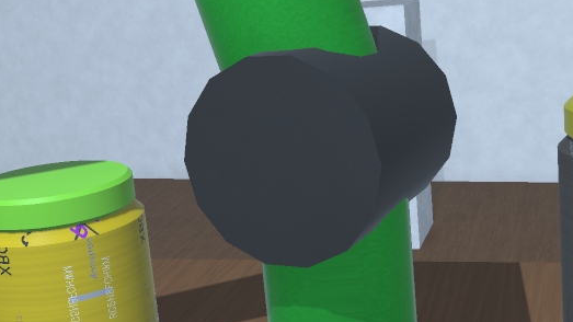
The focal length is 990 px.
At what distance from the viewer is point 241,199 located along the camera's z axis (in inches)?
10.06

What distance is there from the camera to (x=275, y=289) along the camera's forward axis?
27.2 cm

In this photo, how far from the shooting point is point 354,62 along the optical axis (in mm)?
250

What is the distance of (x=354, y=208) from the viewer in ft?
0.792

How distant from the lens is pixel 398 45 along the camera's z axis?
27.8cm

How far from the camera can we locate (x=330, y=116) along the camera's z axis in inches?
9.39

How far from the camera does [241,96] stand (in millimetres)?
248

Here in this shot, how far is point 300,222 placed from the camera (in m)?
0.249
